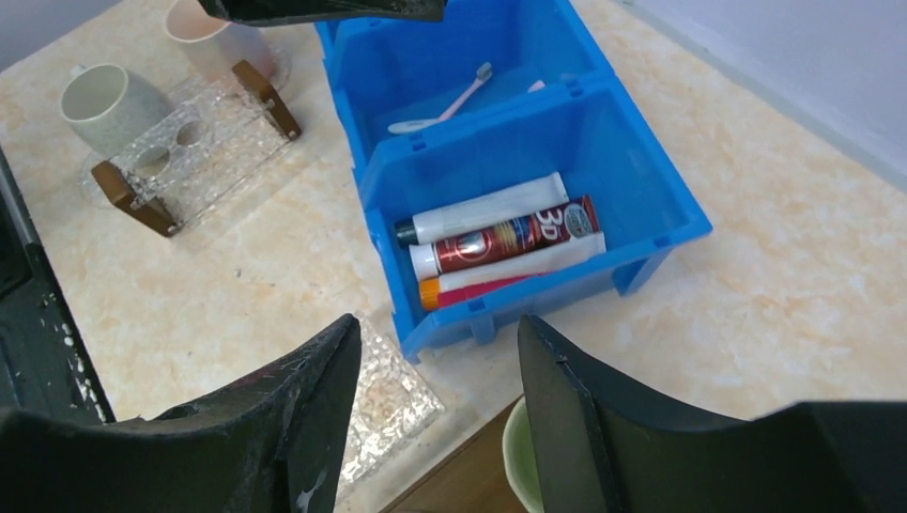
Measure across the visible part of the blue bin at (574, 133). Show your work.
True size ≈ 24.2 cm
Opposite edges: (382, 259), (672, 163)
Size in pixels = √((672 − 382)² + (259 − 163)²) = 305 px
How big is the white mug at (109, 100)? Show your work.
True size ≈ 8.3 cm
Opposite edges: (73, 128), (140, 77)
Size in pixels = √((140 − 73)² + (128 − 77)²) = 84 px
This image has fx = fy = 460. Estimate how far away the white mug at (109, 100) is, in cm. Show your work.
Distance = focal length × true size / size in pixels = 460 × 8.3 / 84 = 45.5 cm
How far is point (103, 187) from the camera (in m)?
0.439
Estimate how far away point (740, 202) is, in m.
0.440
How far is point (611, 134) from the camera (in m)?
0.390
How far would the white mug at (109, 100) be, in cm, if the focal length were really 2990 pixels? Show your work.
Distance = focal length × true size / size in pixels = 2990 × 8.3 / 84 = 295.4 cm
